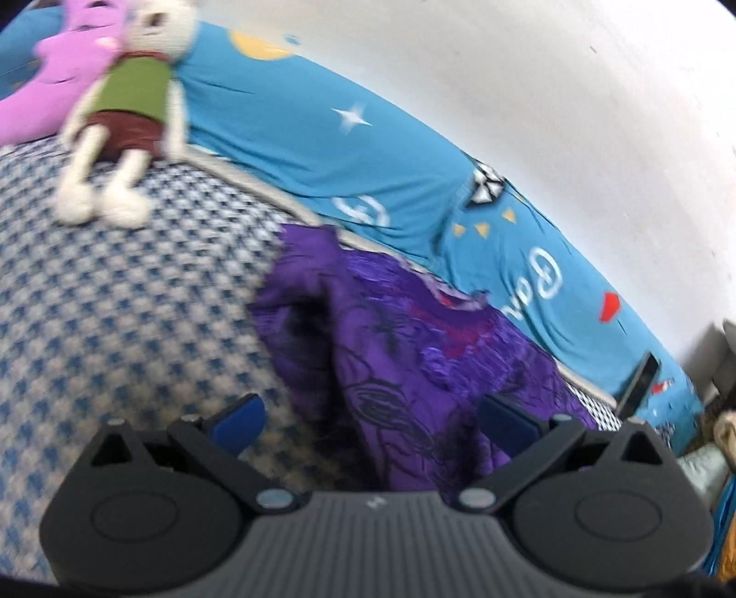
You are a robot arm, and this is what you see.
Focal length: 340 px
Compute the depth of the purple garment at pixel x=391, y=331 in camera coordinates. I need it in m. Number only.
0.296
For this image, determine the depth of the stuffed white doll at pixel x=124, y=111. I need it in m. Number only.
0.246
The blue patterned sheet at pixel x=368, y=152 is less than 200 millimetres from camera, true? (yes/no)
no
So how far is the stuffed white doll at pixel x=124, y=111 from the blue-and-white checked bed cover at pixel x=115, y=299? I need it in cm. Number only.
22.2
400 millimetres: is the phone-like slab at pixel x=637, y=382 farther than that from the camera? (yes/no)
yes
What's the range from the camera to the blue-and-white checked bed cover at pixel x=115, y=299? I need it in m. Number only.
0.217
